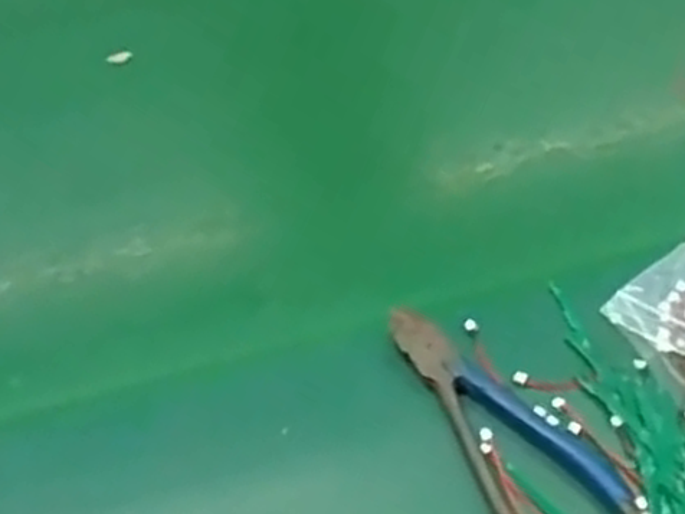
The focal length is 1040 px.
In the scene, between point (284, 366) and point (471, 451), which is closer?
point (471, 451)

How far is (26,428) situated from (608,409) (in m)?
0.25

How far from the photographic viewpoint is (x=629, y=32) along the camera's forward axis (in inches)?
31.74

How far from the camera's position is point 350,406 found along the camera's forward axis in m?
0.44

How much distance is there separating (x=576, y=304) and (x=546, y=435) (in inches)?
2.62

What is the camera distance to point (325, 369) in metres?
0.46

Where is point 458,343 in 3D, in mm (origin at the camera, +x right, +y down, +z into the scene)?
(50, 37, 447)

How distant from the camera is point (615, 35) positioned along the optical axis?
2.654 feet

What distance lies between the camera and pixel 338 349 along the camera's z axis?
0.46 metres

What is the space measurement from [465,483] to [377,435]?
4.2 cm

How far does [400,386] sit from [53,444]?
0.15 m

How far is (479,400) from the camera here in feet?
1.42

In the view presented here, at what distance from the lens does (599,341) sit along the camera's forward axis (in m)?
0.44

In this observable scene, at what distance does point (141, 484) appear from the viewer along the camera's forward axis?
0.43m

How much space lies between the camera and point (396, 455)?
42.2cm

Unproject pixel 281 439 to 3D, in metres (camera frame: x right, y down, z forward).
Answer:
(-0.025, 0.076, 0.438)

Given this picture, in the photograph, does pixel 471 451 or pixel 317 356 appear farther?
pixel 317 356

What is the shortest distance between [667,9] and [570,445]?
1.621ft

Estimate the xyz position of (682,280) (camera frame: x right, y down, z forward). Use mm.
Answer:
(149, 10, 445)

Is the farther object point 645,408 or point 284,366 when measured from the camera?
point 284,366
